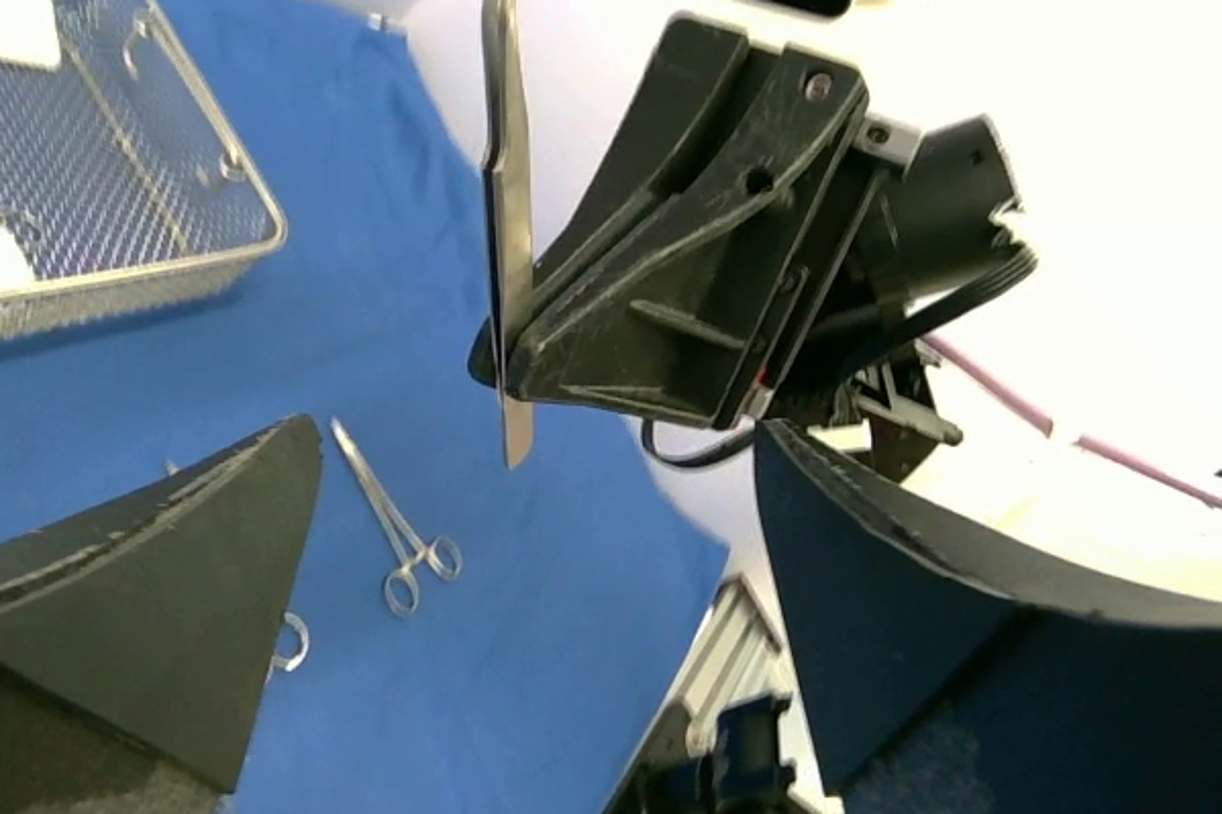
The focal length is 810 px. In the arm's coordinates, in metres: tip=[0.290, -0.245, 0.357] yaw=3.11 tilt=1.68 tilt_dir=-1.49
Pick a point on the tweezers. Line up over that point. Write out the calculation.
Tweezers: pixel (508, 164)
Going straight down, the gripper lands: below the image
Offset right in the image ≈ -0.037 m
Offset up in the image ≈ 0.014 m
Image right, in the arm's axes = (cos(yaw), sin(yaw)) = (cos(3.11), sin(3.11)) = (-1.000, 0.032)
Image up, in the arm's axes = (-sin(yaw), cos(yaw)) = (-0.032, -1.000)
Move = offset right × image right + offset up × image up = -0.037 × (-1.000, 0.032) + 0.014 × (-0.032, -1.000) = (0.037, -0.015) m
New position = tip + move = (0.290, -0.245) + (0.037, -0.015) = (0.327, -0.260) m
Length of the move = √(0.037² + (-0.015)²) = 0.040 m
Lined up before the move (within 0.02 m)? 0.040 ≥ 0.02, so no
